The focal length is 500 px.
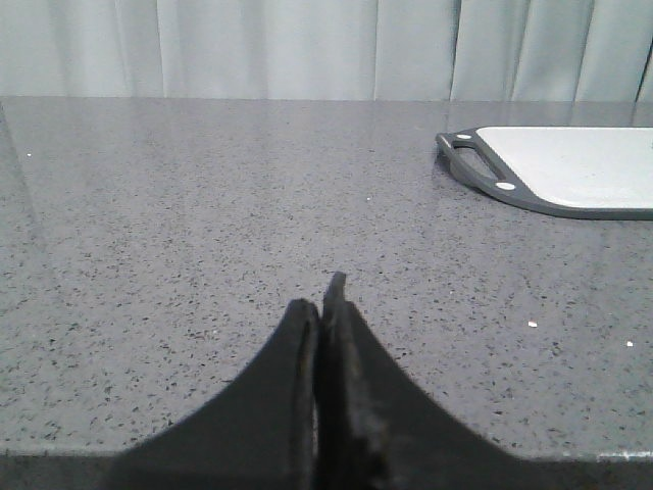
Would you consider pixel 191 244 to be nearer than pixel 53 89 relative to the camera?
Yes

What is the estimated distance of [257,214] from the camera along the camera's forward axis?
376 millimetres

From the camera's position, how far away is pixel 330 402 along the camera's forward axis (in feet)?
0.318

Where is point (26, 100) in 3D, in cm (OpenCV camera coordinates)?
(-44.0, -17.8, 73.7)

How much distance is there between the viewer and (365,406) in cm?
7.6

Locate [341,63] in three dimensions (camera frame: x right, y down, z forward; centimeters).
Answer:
(2.0, -23.5, 74.2)

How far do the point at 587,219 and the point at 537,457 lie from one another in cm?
24.0

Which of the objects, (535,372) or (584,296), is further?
(584,296)

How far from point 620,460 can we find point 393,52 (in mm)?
641

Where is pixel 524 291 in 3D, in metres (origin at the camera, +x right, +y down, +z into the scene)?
(0.111, 0.039, 0.282)

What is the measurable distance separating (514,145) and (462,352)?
0.345 m

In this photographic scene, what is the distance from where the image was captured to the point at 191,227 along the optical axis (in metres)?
0.355

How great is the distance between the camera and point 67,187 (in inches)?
16.73

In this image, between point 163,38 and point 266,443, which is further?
point 163,38

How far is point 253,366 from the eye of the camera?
0.281ft

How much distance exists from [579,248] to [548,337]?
0.109 m

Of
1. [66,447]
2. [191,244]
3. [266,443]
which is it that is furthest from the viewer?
[191,244]

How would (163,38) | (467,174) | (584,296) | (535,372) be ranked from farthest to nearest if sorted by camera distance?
1. (163,38)
2. (467,174)
3. (584,296)
4. (535,372)

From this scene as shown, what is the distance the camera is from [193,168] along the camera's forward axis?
0.471 metres

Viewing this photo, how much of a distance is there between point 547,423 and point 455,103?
0.612 m

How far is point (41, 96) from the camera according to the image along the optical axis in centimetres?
76.2

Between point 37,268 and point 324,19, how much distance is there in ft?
1.805

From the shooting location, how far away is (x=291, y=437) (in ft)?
0.208
